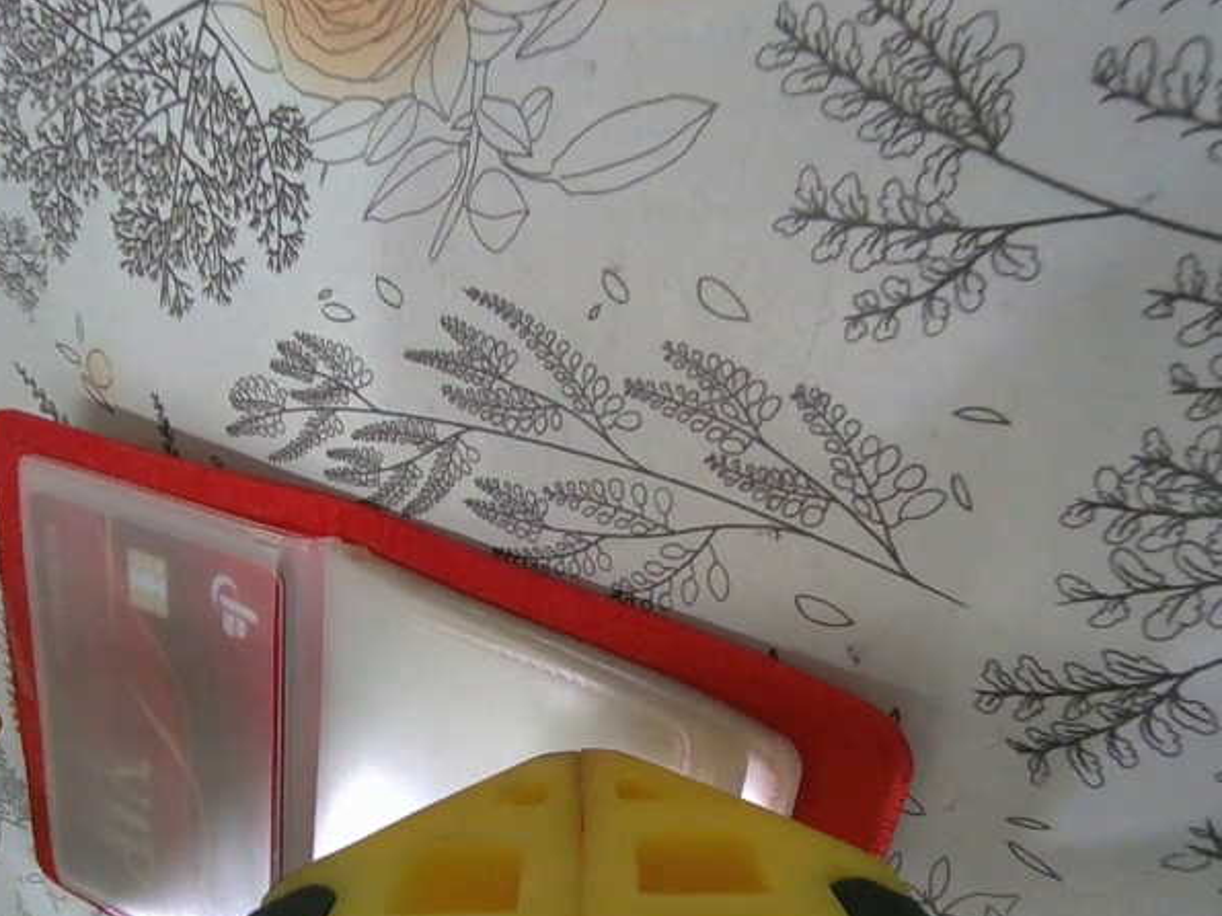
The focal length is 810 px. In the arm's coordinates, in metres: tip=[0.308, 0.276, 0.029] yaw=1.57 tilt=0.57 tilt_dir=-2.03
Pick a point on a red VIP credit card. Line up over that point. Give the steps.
Red VIP credit card: pixel (157, 621)
Going straight down, the gripper lands at: (639, 731)
Gap right in the image ≈ -0.084 m
Gap up in the image ≈ 0.005 m
Image right, in the arm's axes = (cos(yaw), sin(yaw)) = (cos(1.57), sin(1.57)) = (0.001, 1.000)
Image up, in the arm's axes = (-sin(yaw), cos(yaw)) = (-1.000, 0.001)
Move = gap right × image right + gap up × image up = -0.084 × (0.001, 1.000) + 0.005 × (-1.000, 0.001) = (-0.005, -0.084) m
Target = tip + move = (0.308, 0.276) + (-0.005, -0.084) = (0.303, 0.192) m
Distance to move = √((-0.005)² + (-0.084)²) = 0.084 m
Already lined up (within 0.02 m)? 0.084 ≥ 0.02, so no
